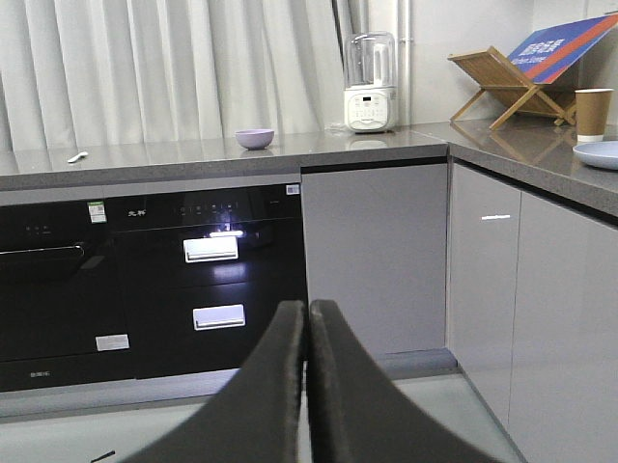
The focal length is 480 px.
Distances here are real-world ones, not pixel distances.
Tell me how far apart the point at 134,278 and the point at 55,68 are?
3.232 feet

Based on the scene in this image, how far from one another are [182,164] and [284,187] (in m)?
0.308

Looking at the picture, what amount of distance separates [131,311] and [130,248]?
0.213 metres

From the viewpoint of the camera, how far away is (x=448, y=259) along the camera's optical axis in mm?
1569

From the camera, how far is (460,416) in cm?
147.9

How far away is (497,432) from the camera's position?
1.395 meters

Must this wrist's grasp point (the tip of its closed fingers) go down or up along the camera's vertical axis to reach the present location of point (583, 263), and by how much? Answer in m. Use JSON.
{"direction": "down", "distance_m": 0.055}

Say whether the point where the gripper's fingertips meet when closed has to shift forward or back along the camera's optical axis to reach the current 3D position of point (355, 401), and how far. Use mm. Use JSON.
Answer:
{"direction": "back", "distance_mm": 45}

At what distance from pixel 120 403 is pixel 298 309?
5.812 ft

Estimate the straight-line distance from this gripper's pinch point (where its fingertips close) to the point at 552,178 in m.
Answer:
0.960

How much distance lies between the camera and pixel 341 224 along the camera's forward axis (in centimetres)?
151.9

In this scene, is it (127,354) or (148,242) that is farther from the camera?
(127,354)

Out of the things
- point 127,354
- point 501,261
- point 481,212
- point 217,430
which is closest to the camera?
point 217,430

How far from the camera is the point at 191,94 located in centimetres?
199.2

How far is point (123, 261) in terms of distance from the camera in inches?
59.01

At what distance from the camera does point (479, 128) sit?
5.632 ft

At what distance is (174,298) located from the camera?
1.548 meters

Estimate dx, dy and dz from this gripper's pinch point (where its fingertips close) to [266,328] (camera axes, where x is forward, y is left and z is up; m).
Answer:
(1.487, 0.142, -0.344)

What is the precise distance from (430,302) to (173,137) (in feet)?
4.029

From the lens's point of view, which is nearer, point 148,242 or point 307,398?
point 307,398

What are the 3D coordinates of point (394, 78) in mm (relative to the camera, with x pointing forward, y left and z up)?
(1811, -320, 515)

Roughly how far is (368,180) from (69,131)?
1297mm

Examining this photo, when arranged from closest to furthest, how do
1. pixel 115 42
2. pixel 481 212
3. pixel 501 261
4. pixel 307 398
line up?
pixel 307 398, pixel 501 261, pixel 481 212, pixel 115 42

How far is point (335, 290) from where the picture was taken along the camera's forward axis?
1587 millimetres

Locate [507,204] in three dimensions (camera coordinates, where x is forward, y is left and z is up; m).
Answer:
(1.139, -0.465, 0.028)

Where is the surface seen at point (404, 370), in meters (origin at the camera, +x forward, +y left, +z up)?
(1.702, -0.334, -0.544)
